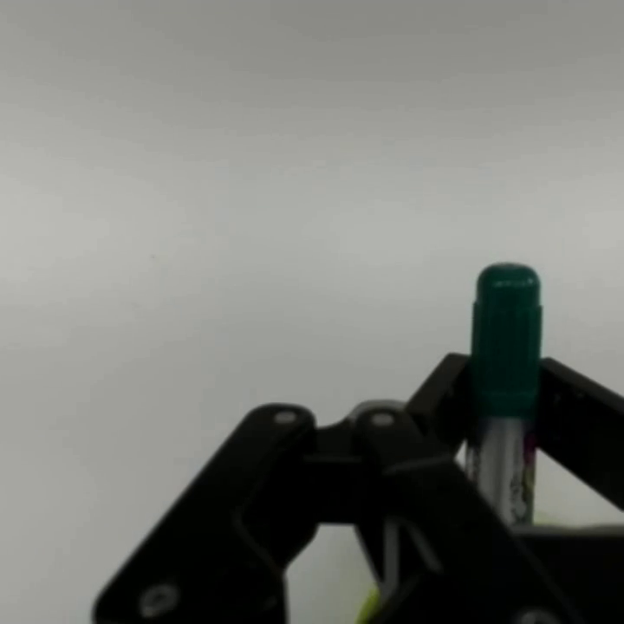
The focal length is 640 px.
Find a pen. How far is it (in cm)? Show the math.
Pixel: (506, 304)
Edges: (473, 392), (537, 395)
Apparent size = √((537 − 473)² + (395 − 392)²) = 64 px
Actual size ≈ 1.5 cm
Depth = focal length × actual size / apparent size = 640 × 1.5 / 64 = 15.0 cm
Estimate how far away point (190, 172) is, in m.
0.304
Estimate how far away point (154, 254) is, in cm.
29.8
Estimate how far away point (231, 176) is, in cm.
30.2
